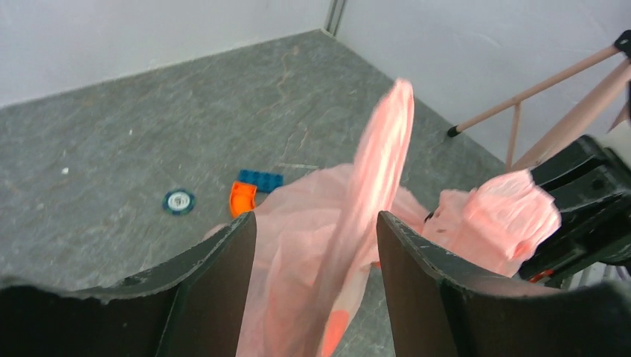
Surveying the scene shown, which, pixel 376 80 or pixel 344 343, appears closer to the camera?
pixel 344 343

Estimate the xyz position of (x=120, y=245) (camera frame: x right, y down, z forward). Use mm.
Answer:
(-232, 75, 370)

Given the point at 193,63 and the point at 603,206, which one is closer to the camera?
the point at 603,206

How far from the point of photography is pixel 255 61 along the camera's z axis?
0.661 meters

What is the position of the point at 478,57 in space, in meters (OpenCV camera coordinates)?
(0.317, -0.247, 0.646)

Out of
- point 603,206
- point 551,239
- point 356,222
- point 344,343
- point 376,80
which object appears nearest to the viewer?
point 356,222

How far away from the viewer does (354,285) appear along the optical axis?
6.05 inches

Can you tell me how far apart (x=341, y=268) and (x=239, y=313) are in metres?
0.050

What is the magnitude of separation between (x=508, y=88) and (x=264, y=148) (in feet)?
1.624

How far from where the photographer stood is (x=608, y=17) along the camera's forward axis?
0.498 metres

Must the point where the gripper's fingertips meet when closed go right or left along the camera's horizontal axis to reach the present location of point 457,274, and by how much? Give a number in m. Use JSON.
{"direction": "right", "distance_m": 0.035}

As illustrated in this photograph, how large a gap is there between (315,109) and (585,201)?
46.8cm

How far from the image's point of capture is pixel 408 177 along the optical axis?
0.560m

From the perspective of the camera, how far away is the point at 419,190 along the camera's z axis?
0.548 m

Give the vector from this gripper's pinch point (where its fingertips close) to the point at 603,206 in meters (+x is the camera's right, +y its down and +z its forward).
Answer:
(0.181, -0.001, 0.053)

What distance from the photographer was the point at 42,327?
38mm

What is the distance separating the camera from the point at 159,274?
79 millimetres

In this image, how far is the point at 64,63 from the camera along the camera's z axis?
1.534 feet

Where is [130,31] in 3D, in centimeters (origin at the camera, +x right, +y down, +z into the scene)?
(-30.1, -23.5, 50.5)

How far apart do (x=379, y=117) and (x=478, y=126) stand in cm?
64.2

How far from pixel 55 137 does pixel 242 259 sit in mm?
468

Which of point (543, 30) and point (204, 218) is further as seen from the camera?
point (543, 30)

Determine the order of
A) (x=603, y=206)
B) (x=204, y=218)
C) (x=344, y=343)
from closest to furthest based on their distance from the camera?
(x=603, y=206) < (x=344, y=343) < (x=204, y=218)

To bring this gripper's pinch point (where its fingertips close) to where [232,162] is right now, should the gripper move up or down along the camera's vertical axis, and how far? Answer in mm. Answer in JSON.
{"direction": "up", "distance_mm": 45}

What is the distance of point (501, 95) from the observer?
0.649 metres

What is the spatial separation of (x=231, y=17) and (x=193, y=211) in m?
0.410

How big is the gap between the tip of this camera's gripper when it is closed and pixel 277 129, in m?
0.423
